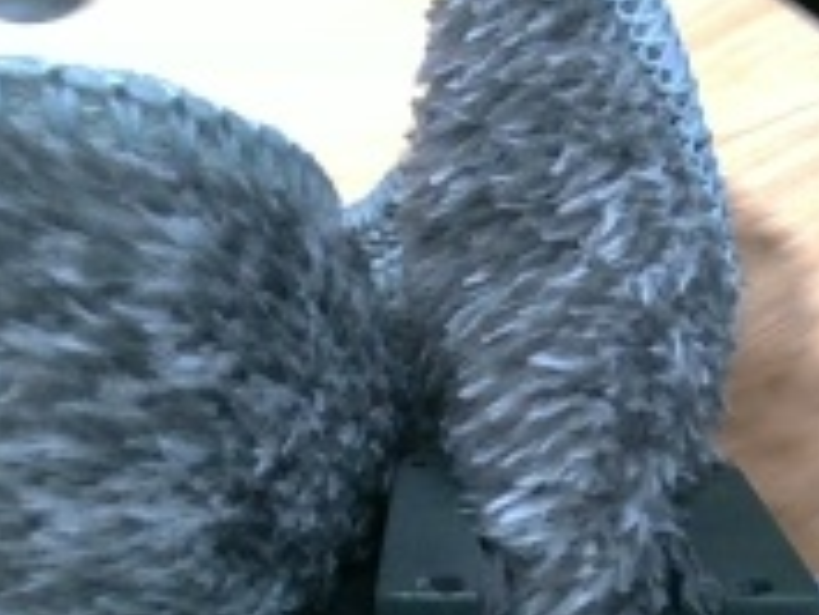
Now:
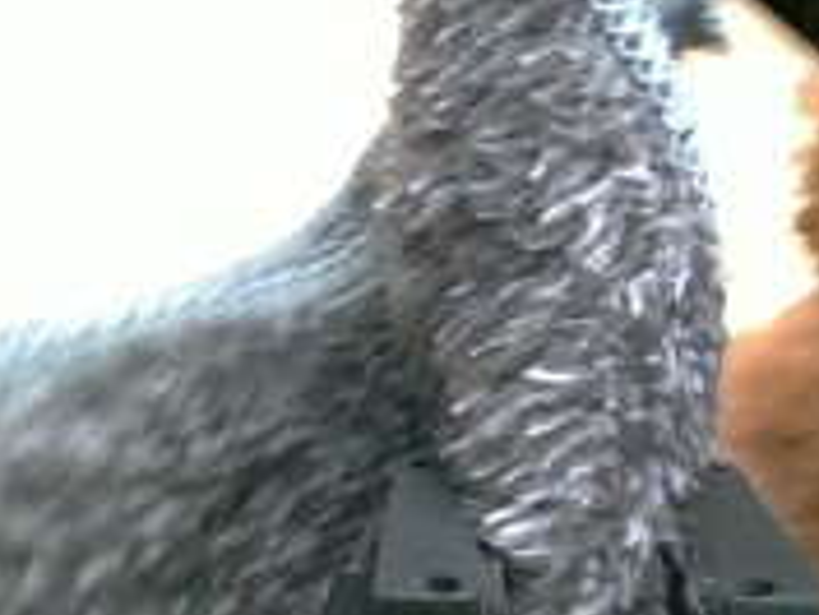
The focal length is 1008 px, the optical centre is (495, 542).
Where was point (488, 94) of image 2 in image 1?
moved
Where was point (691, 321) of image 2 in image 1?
moved
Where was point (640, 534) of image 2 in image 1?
moved
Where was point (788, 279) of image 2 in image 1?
hidden
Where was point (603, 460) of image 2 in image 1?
moved
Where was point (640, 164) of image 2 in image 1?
moved
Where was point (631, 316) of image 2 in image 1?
moved
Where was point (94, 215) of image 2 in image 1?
out of view
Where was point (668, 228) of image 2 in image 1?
moved
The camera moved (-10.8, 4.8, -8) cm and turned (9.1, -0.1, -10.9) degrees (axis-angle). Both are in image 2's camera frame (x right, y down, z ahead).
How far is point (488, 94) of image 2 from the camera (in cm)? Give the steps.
In image 1: it moved, so can't triangulate
Depth by eye ≈ 10.1 cm
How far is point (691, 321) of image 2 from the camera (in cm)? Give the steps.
In image 1: it moved, so can't triangulate
Depth by eye ≈ 9.9 cm
